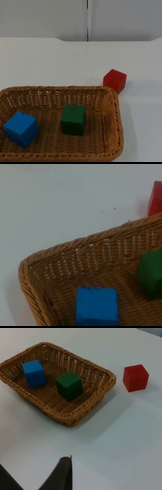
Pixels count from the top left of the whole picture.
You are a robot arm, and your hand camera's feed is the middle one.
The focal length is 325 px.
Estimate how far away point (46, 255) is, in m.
0.46
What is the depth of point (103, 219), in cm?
59.5
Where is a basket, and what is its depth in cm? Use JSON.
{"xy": [38, 300], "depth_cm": 40.8}
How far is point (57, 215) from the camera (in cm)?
61.1
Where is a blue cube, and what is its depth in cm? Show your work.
Pixel: (97, 313)
Opposite edges: (76, 313), (118, 314)
Size in pixels = √((118 − 76)² + (314 − 313)²) = 42 px
Physical size ≈ 4.9 cm
Depth = focal length × physical size ÷ size in pixels = 325 × 4.9 ÷ 42 = 37.9 cm
